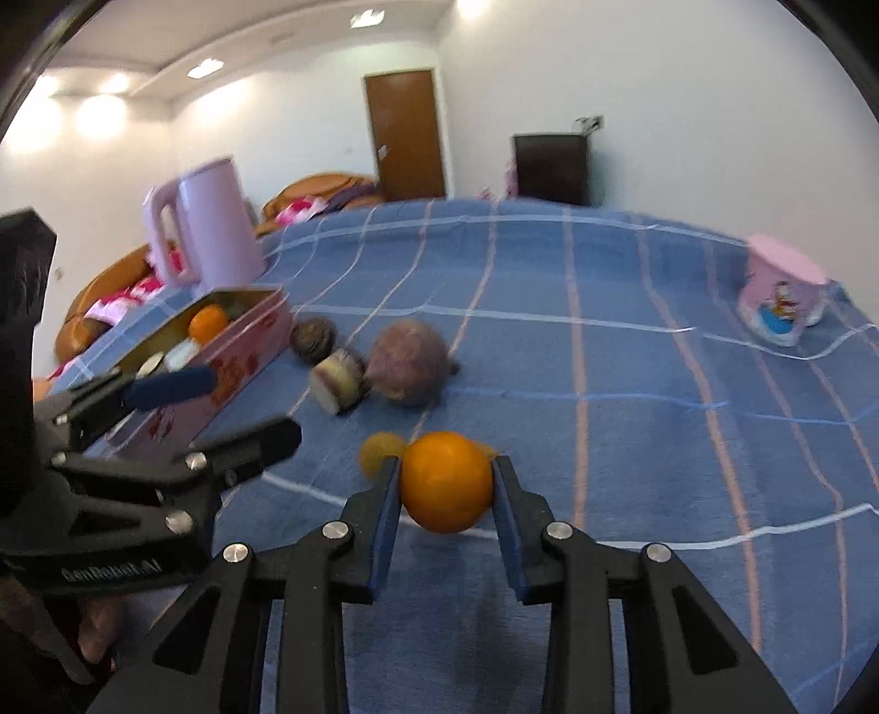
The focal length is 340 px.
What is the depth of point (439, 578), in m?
0.120
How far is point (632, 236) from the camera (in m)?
0.319
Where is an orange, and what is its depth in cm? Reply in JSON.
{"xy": [446, 486], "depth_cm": 10.3}
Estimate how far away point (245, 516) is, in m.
0.145
